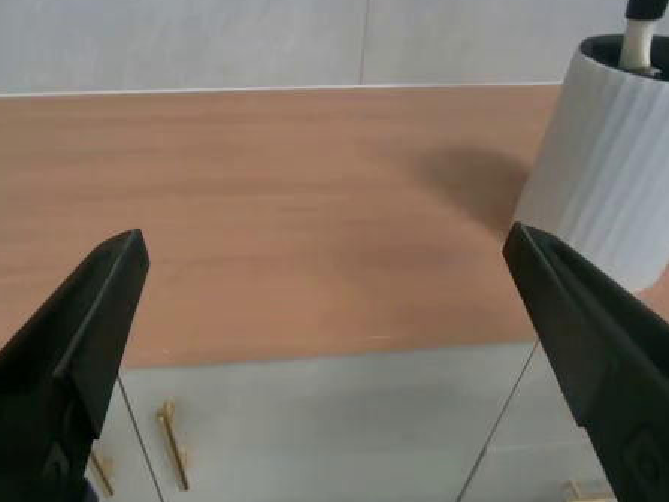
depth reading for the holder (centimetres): 41.2
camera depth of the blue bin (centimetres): Not in the image
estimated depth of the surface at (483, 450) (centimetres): 63.1
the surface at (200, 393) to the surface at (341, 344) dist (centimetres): 13.9
